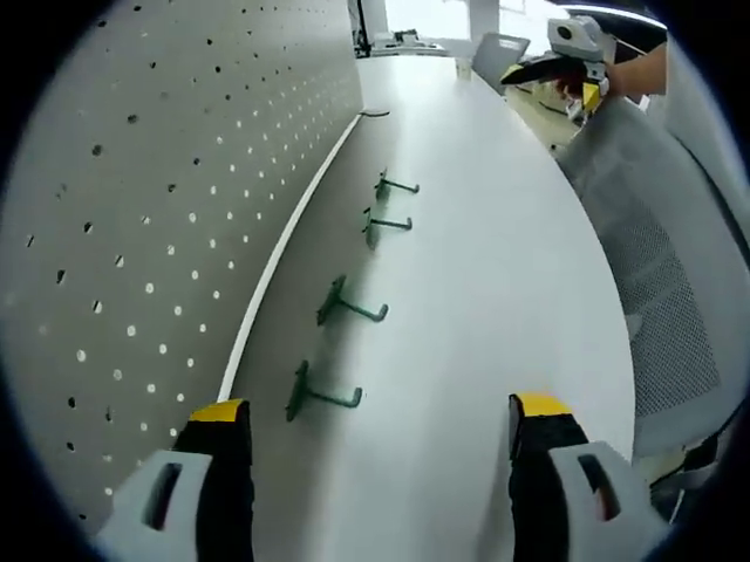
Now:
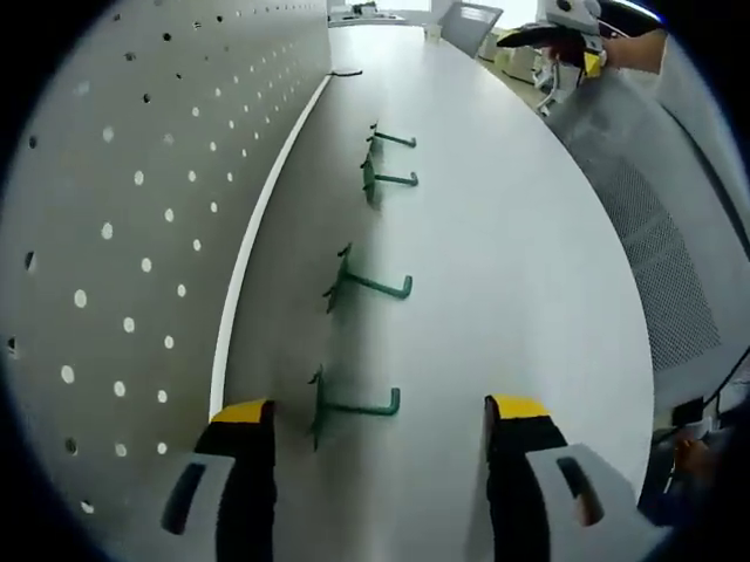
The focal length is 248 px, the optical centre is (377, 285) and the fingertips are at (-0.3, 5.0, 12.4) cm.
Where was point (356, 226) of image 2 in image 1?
[353, 262]
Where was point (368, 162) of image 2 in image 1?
[370, 208]
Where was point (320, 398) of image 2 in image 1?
[302, 386]
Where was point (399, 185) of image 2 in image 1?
[394, 229]
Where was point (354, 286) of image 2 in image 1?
[342, 308]
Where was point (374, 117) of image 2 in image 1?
[386, 164]
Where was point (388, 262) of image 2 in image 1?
[373, 293]
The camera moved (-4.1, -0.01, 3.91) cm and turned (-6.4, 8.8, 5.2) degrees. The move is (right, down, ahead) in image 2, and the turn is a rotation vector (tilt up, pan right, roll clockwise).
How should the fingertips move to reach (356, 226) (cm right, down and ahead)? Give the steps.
Same point in image 1: (353, 262)
Lens distortion: small
Corrected for the turn = (353, 262) rotated by (6.4, -8.8, -5.2) degrees = (310, 237)
Shift in x = 310 - 356 = -46 px
Pixels from centre = 310 - 377 = -67 px
Depth = (focal length * move right - pixels from centre * move ahead) / shift = (248 * (-4.1) - (-67) * 3.91) / (-46) = (-1016.8 - (-261.97)) / (-46) = -754.83 / (-46) = 16.4 cm
Right of the camera = (x - centre x) * depth / focal length = (356 - 377) * 16.4 / 248 = -1.4 cm
Down from the camera = (y - centre y) * depth / focal length = (226 - 285) * 16.4 / 248 = -3.9 cm
Offset = (right, down, depth) - fingertips = (-1.4, -3.9, 16.4) - (-0.3, 5.0, 12.4) = (-1.1, -8.9, 4.0) cm
Would the fingertips close on that exact spot? no
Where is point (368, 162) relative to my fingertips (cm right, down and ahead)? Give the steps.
Same point in image 1: (370, 208)
Lens distortion: small
Corrected for the turn = (370, 208) rotated by (6.4, -8.8, -5.2) degrees = (322, 177)
Shift in x = 322 - 368 = -46 px
Pixels from centre = 322 - 377 = -55 px
Depth = (focal length * move right - pixels from centre * move ahead) / shift = (248 * (-4.1) - (-55) * 3.91) / (-46) = (-1016.8 - (-215.05)) / (-46) = -801.75 / (-46) = 17.4 cm
Right of the camera ≈ -0.7 cm
Down from the camera ≈ -9.5 cm
Offset = (right, down, depth) - fingertips = (-0.7, -9.5, 17.4) - (-0.3, 5.0, 12.4) = (-0.4, -14.5, 5.0) cm
Would the fingertips close on that exact spot? no
